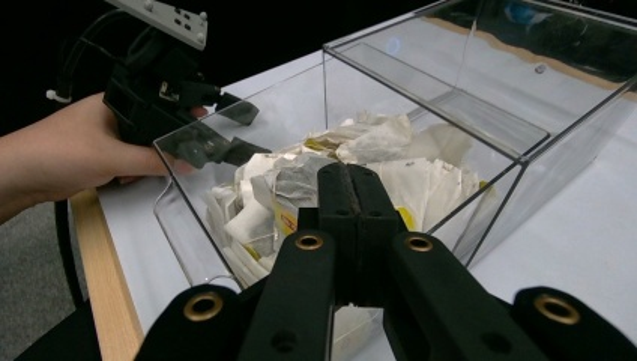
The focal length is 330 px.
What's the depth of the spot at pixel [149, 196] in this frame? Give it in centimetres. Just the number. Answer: 30.2
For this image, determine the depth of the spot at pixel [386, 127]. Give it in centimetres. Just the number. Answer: 23.2
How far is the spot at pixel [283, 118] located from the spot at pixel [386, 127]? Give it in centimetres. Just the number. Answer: 7.7
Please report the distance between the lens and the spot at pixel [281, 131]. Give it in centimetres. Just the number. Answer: 25.4
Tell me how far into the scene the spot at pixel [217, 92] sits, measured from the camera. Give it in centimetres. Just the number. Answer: 32.3
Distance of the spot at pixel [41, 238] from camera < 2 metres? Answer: yes
